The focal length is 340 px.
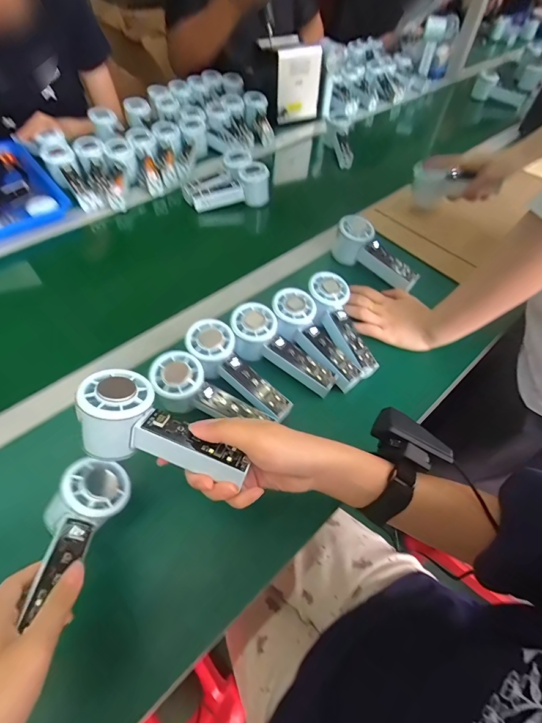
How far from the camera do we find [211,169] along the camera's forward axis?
27.86 inches

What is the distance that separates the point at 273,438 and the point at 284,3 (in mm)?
1423

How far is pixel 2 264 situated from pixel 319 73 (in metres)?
0.826

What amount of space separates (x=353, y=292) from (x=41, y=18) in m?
0.885

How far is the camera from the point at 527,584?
0.334 metres

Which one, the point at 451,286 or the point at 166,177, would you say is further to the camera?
the point at 166,177

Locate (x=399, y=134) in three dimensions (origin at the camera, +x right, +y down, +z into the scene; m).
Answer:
(0.468, -0.826, 1.235)

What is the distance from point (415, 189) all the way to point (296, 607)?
73.0 centimetres

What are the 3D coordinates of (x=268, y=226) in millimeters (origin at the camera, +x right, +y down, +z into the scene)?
(-5, -286, 720)

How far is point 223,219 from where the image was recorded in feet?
2.249

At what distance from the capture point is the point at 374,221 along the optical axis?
26.61 inches

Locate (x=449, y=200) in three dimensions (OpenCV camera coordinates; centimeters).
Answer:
(34.6, -31.2, 66.0)

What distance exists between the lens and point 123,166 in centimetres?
65.2

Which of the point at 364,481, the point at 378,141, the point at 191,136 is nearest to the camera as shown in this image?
the point at 364,481

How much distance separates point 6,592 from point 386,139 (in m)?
1.492

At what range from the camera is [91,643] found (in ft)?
1.022

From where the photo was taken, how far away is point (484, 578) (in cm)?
35.3

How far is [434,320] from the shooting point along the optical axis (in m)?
0.460

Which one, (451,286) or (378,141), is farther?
(378,141)

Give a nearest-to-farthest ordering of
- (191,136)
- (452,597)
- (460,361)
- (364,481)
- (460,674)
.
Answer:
(364,481) → (460,674) → (452,597) → (460,361) → (191,136)

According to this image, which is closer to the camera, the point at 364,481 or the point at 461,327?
the point at 364,481

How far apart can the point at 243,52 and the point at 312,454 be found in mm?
1011

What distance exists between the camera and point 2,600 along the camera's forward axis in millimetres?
242
